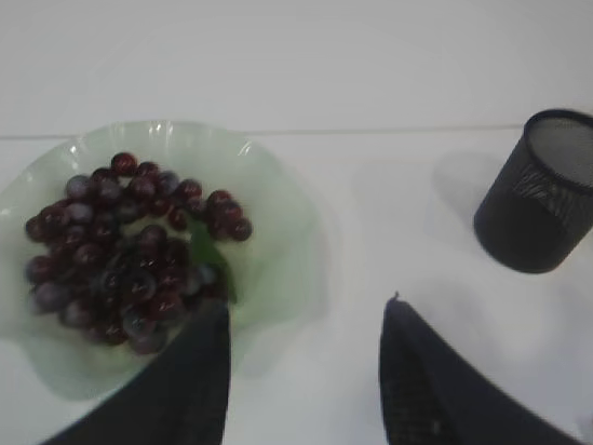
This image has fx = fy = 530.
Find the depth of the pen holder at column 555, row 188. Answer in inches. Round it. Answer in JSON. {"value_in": 14}
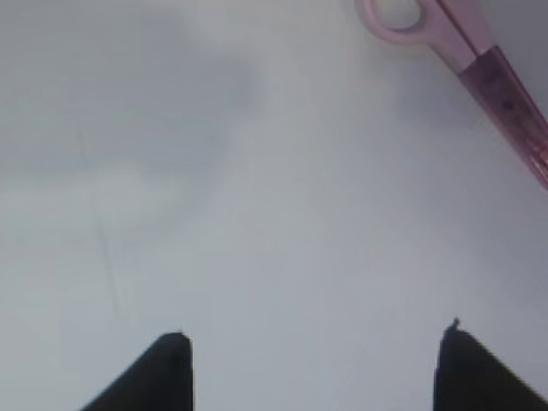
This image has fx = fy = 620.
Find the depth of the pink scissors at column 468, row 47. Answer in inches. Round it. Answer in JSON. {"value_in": 10}
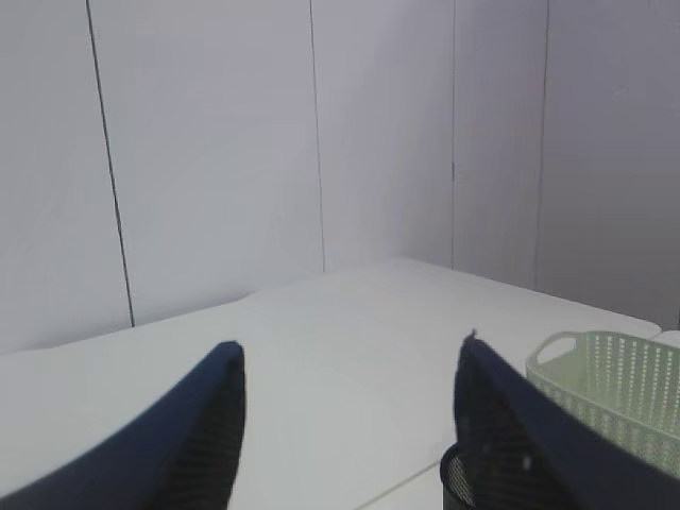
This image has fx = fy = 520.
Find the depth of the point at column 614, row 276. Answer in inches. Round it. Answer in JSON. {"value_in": 50}
